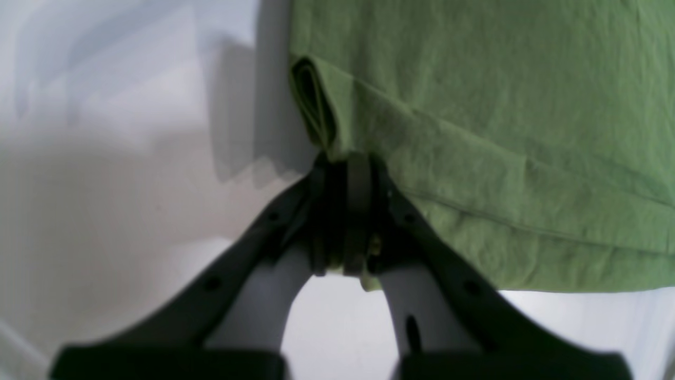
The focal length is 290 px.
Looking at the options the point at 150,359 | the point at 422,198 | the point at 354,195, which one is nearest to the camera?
the point at 150,359

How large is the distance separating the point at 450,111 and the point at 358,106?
0.057m

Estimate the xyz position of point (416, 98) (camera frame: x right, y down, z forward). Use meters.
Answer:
(0.038, -0.049, 0.148)

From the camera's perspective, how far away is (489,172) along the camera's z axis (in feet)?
0.550

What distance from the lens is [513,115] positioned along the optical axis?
178mm

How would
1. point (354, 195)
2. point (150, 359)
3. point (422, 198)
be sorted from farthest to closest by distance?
1. point (422, 198)
2. point (354, 195)
3. point (150, 359)

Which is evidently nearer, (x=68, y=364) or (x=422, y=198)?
(x=68, y=364)

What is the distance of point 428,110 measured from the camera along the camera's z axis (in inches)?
5.95

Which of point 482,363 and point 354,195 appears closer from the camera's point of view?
point 482,363

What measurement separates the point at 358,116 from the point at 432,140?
0.141 feet

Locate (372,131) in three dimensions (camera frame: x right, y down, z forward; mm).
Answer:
(14, -30, 138)

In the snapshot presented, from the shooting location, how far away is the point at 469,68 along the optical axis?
0.163 metres

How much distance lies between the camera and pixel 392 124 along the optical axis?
0.141 metres

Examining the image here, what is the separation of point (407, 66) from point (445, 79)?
0.083 feet

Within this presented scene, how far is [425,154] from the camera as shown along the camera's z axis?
0.149 m

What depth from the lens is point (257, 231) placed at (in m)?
0.079

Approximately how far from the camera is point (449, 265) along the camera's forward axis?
0.069 metres

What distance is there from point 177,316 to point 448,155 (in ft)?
0.462

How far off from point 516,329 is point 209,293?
61 mm

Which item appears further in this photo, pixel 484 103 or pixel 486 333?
pixel 484 103

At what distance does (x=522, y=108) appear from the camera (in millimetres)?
181

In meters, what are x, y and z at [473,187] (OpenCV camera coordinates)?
(0.074, -0.003, 0.164)
